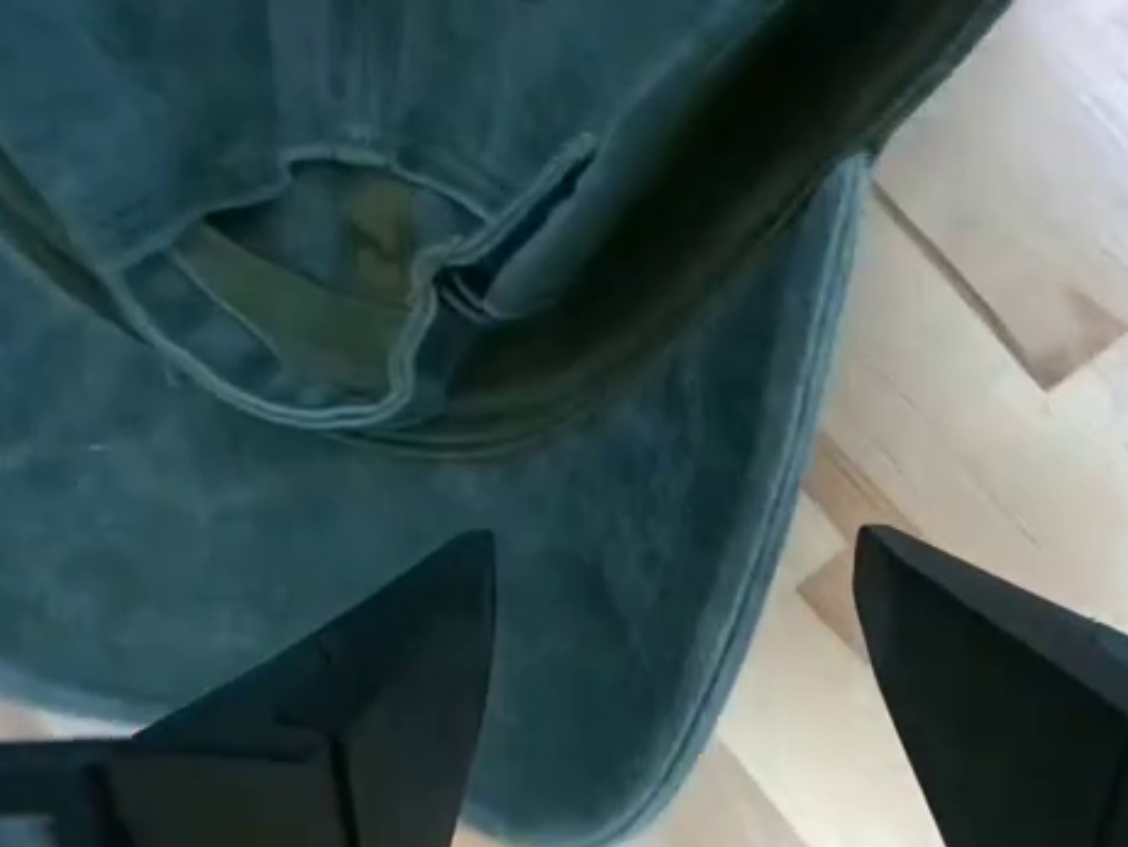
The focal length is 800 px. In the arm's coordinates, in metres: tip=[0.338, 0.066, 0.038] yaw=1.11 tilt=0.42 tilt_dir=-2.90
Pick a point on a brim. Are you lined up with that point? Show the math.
Brim: pixel (574, 491)
Where the gripper would land: (703, 558)
Offset right in the image ≈ -0.025 m
Offset up in the image ≈ 0.008 m
Image right, in the arm's axes = (cos(yaw), sin(yaw)) = (cos(1.11), sin(1.11)) = (0.445, 0.896)
Image up, in the arm's axes = (-sin(yaw), cos(yaw)) = (-0.896, 0.445)
Move = offset right × image right + offset up × image up = -0.025 × (0.445, 0.896) + 0.008 × (-0.896, 0.445) = (-0.018, -0.019) m
New position = tip + move = (0.338, 0.066) + (-0.018, -0.019) = (0.320, 0.047) m
Distance to move = √((-0.018)² + (-0.019)²) = 0.026 m
Lined up (within 0.02 m)? 0.026 ≥ 0.02, so no
